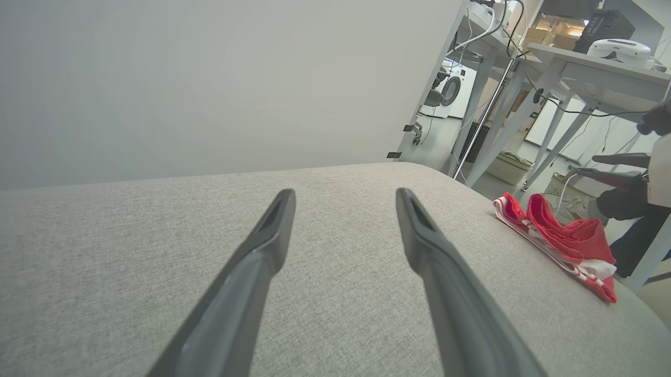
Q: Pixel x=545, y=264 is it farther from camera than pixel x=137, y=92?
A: No.
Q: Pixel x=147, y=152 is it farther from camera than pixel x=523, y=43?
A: No.
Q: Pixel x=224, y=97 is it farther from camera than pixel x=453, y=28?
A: No.
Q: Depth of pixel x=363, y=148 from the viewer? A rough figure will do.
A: ~74 centimetres.
